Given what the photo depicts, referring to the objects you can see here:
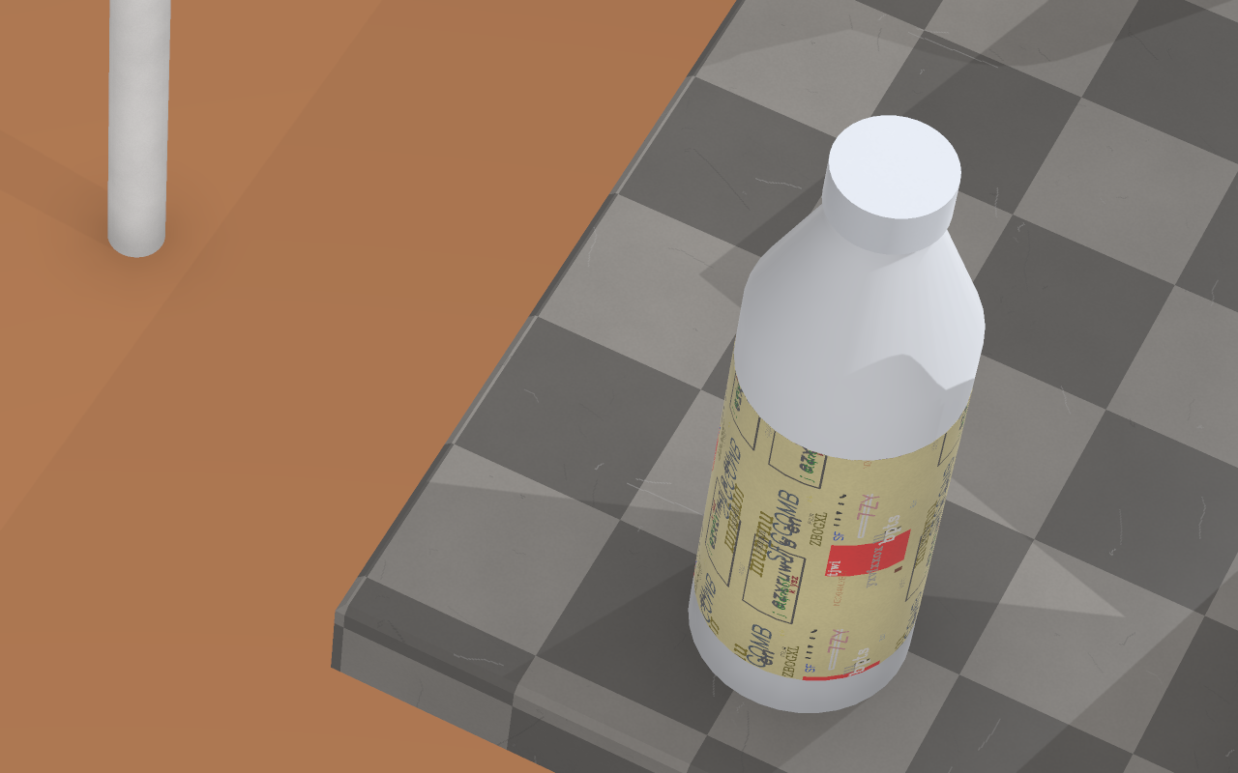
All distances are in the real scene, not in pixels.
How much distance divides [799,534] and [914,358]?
0.067 m

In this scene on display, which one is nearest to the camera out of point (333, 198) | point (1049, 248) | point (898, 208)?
point (898, 208)

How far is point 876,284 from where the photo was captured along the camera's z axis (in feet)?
3.695

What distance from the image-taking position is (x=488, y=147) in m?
2.471

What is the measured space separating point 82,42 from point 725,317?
3.994 feet

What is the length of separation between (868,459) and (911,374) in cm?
2.8

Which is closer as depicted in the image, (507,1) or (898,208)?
(898,208)

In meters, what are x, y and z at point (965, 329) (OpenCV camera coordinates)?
(0.080, -0.013, 1.148)

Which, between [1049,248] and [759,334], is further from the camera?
[1049,248]

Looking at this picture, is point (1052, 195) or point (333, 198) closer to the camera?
point (1052, 195)

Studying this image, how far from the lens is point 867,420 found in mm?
1145

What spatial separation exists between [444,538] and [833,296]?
0.575 feet

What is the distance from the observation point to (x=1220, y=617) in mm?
1273

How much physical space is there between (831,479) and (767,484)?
0.063 ft

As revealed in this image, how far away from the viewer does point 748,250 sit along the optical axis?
133.2cm

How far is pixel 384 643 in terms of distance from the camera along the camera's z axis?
4.112ft

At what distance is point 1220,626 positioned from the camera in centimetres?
127.2

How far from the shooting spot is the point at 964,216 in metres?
1.345

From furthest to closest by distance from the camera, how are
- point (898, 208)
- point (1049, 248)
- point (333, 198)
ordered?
1. point (333, 198)
2. point (1049, 248)
3. point (898, 208)

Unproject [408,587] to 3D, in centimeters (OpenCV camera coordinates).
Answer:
(-5.3, 5.1, 125.7)

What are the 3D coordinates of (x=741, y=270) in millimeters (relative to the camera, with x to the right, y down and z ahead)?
(33, -31, 1327)

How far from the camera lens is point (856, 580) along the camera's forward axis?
1199mm

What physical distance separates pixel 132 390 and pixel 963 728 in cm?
116.3
